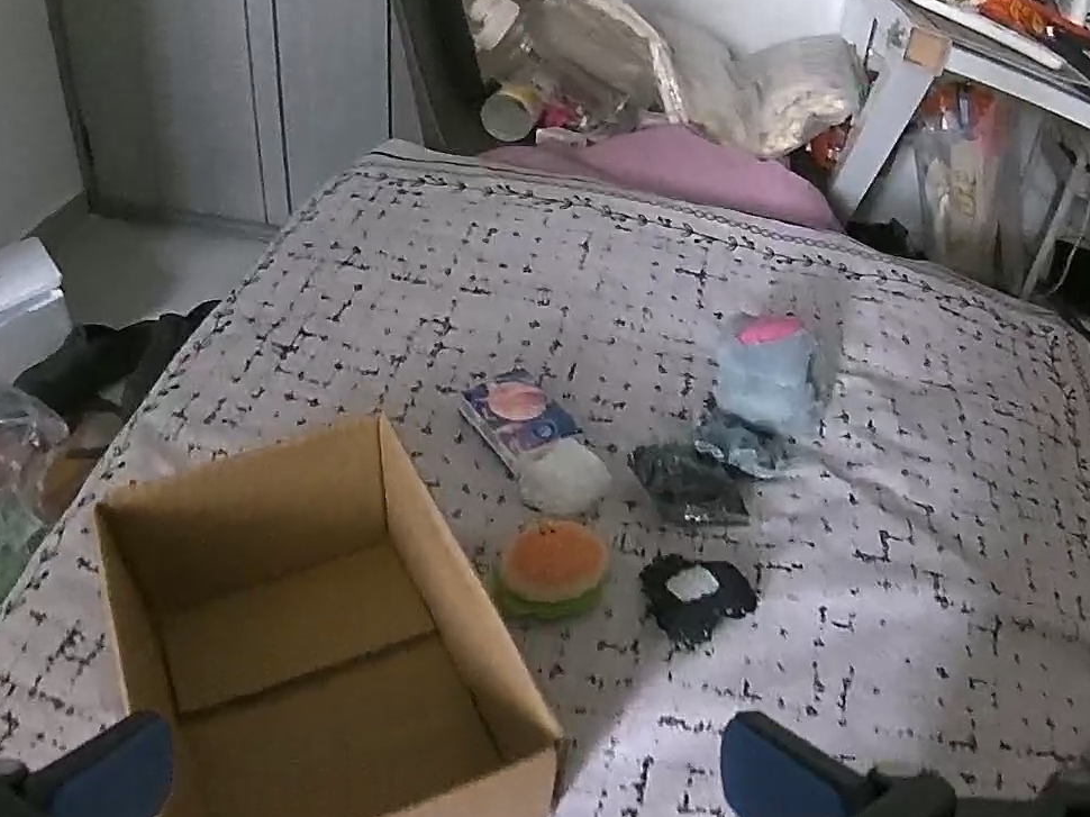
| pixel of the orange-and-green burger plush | (552,571) |
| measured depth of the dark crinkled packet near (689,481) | 18.6 inches. |
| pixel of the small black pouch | (698,597) |
